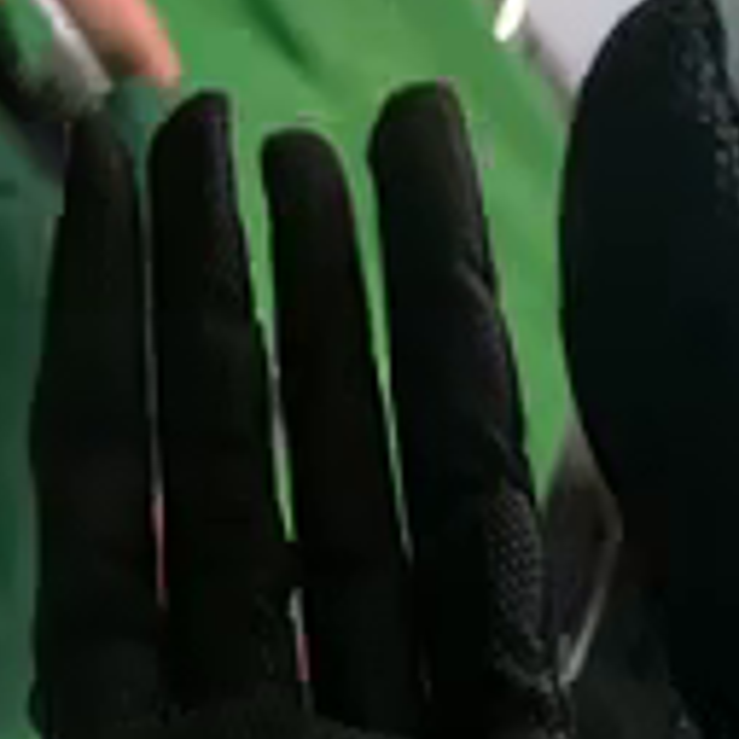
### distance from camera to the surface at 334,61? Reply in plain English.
Around 1.34 meters.

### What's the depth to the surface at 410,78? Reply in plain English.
Somewhere near 1.43 meters.

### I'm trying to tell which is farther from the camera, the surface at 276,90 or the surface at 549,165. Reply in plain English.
The surface at 549,165, by depth.

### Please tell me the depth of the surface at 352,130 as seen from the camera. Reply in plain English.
The camera is 1.36 meters from the surface at 352,130.

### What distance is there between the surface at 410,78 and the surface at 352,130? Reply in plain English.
About 0.16 meters.

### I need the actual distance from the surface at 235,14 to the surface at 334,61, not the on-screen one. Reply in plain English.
The distance is about 0.20 meters.

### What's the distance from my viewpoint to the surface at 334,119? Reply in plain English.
Looks like 1.35 meters.

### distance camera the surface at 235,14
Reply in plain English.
I'd say 1.30 meters.

